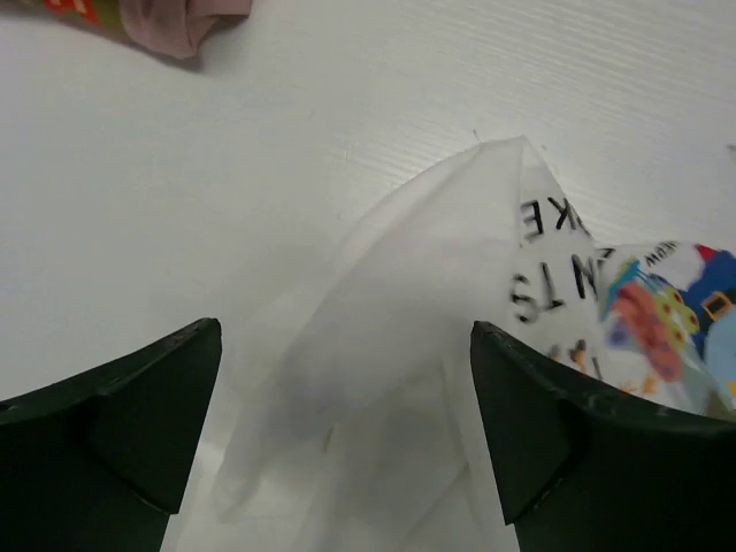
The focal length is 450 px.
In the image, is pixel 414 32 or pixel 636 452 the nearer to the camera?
pixel 636 452

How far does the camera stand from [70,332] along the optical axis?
28.9 cm

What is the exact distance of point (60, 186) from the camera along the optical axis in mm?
288

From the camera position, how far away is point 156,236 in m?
0.276

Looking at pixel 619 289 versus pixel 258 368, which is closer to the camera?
pixel 619 289

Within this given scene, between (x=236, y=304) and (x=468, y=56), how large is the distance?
7.49 inches

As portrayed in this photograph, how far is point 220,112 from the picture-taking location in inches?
10.54

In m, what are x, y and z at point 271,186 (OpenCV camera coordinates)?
(-0.051, -0.054, 0.263)

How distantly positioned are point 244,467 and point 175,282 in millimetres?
119

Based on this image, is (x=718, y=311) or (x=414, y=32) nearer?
(x=718, y=311)

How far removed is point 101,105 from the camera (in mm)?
281

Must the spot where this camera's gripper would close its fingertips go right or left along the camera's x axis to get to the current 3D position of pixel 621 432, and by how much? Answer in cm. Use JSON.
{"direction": "right", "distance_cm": 4.2}

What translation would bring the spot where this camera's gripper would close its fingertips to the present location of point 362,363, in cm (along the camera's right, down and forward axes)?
(0.7, 3.0, 10.5)

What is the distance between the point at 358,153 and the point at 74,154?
0.606 ft

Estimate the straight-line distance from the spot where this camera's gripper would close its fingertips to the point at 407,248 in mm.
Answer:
110

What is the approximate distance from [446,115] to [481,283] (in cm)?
9.3

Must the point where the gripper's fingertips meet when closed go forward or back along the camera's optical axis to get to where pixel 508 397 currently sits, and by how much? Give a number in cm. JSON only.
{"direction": "back", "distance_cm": 3.9}

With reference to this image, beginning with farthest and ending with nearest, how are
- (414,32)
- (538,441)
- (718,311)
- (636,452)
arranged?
(414,32) → (718,311) → (538,441) → (636,452)

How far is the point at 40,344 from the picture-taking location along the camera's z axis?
0.961 ft

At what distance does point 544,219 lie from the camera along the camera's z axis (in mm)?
234

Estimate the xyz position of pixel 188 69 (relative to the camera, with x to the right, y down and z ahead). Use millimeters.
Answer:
(-104, -128, 271)

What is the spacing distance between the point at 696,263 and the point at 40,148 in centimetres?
38.8

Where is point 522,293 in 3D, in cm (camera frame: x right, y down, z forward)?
(8.3, 0.7, 23.0)

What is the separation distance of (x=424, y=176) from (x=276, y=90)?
0.101 m

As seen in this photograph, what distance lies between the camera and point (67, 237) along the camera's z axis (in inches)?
11.32

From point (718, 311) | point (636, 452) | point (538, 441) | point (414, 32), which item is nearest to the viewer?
point (636, 452)

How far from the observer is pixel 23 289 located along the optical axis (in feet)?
0.966
